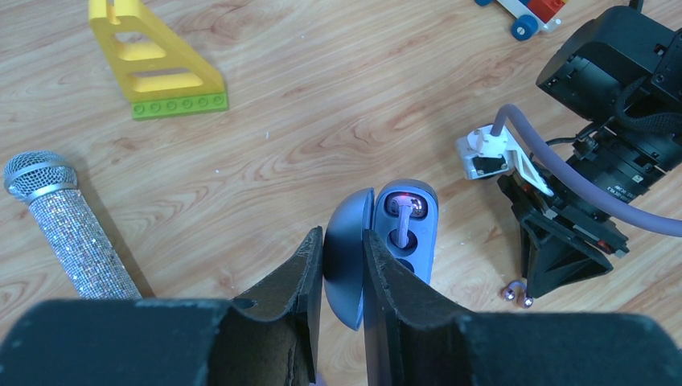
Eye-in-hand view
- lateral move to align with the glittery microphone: left 26.7 cm
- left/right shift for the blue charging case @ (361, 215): right 0.7 cm
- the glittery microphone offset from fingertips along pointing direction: 11.8 cm
